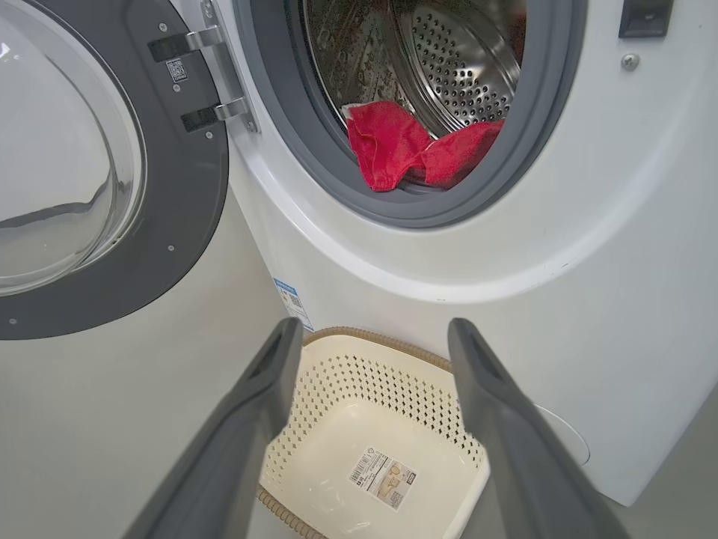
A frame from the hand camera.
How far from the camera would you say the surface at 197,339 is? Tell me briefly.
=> 71.4 cm or so.
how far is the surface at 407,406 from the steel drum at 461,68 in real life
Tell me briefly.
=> About 48.1 cm.
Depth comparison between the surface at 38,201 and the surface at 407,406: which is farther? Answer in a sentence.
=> The surface at 407,406 is farther.
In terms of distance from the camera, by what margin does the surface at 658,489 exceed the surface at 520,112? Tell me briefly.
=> 8.7 cm behind.
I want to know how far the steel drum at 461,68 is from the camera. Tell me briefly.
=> Somewhere near 52.4 cm.
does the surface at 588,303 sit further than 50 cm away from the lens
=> No
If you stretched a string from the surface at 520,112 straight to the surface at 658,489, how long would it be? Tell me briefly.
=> About 34.9 cm apart.
